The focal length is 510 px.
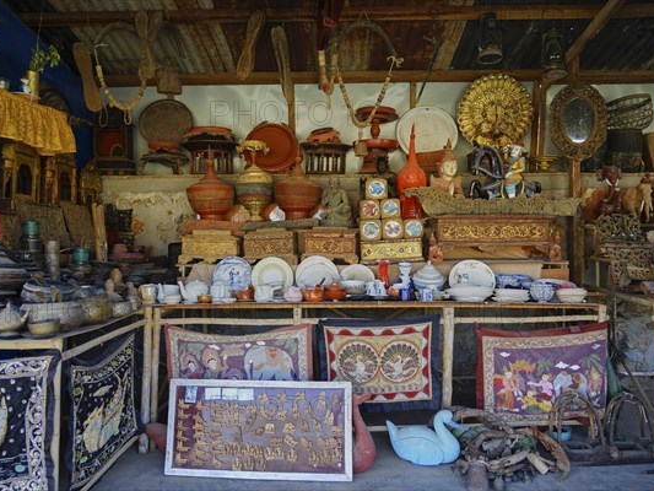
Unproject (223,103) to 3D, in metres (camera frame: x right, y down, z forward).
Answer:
(-1.23, -1.70, 6.13)

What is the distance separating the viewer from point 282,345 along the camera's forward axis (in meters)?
3.64

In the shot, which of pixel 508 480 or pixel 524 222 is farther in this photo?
pixel 524 222

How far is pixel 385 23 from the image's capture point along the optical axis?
531 cm

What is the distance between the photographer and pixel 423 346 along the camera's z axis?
3.76m

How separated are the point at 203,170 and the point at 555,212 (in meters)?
3.71

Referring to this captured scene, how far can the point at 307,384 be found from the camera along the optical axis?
3.31 meters

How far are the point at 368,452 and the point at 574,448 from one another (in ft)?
4.72

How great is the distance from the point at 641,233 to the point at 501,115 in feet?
6.40

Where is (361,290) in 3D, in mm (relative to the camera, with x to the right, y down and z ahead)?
(275, 358, 4084)

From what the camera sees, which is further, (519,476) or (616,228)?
(616,228)

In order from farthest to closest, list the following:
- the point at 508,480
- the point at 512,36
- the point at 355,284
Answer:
the point at 512,36
the point at 355,284
the point at 508,480

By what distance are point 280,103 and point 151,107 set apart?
1492 mm

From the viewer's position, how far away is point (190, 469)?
3.21 metres

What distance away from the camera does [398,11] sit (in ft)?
16.0

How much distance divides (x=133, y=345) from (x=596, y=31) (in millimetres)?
4933

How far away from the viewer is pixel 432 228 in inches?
173

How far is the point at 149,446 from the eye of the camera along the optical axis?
11.7 feet

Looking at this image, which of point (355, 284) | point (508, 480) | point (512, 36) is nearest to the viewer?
point (508, 480)

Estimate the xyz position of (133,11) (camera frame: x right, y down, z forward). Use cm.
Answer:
(-185, -224, 490)

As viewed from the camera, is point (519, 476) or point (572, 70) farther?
point (572, 70)

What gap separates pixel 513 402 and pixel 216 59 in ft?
15.4

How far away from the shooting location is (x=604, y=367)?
370 centimetres
